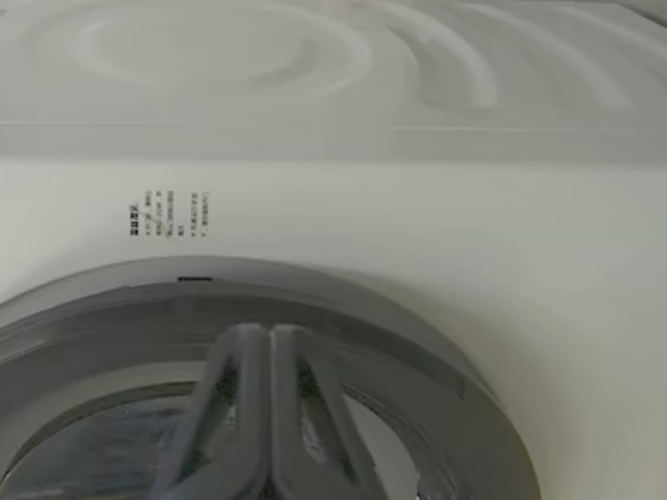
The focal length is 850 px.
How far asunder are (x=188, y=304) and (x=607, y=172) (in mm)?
245

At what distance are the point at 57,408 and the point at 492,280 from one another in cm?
26.9

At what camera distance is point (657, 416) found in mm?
607

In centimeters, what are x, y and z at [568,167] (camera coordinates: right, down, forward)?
(13.0, -4.7, 48.9)

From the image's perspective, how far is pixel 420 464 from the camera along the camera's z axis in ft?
1.860

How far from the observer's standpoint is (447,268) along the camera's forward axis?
51.3cm

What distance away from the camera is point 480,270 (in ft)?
1.701

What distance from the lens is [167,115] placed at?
0.493 m

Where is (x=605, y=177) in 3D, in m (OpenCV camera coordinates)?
(0.152, -0.041, 0.494)

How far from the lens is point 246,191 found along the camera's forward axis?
467 mm

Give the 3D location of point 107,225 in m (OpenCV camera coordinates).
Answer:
(-0.126, -0.014, 0.466)

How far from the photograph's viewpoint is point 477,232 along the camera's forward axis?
50.2 centimetres

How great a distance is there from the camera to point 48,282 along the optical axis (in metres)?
0.477

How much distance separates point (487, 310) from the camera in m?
0.535
